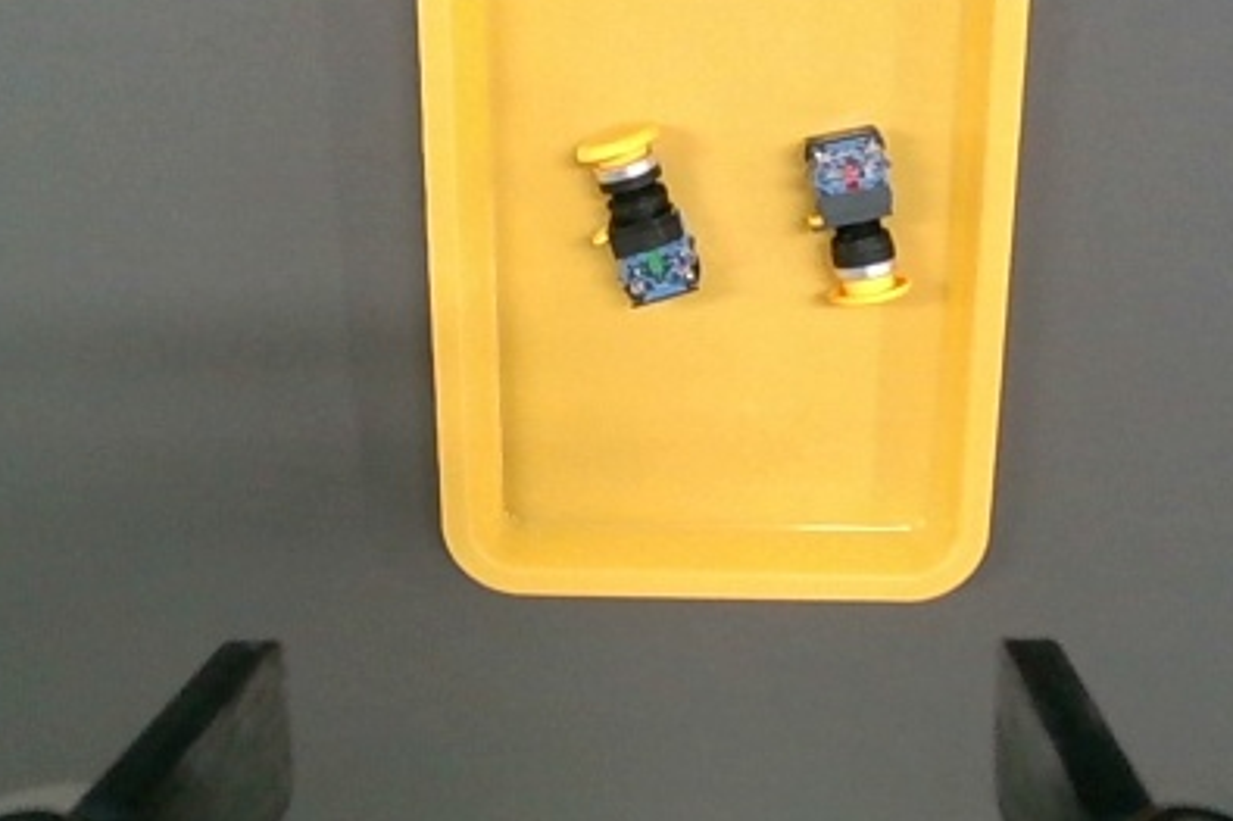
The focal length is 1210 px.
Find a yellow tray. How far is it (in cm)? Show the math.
Pixel: (747, 438)
Edge pixels: (427, 240), (1008, 249)
Span in the image = √((1008 - 427)² + (249 - 240)²) = 581 px
Physical span ≈ 26.4 cm
Distance from the camera = focal length × physical span / span in the image = 1210 × 26.4 / 581 = 55.0 cm
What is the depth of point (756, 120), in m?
0.561
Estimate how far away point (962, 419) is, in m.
0.573
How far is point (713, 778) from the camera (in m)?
0.651
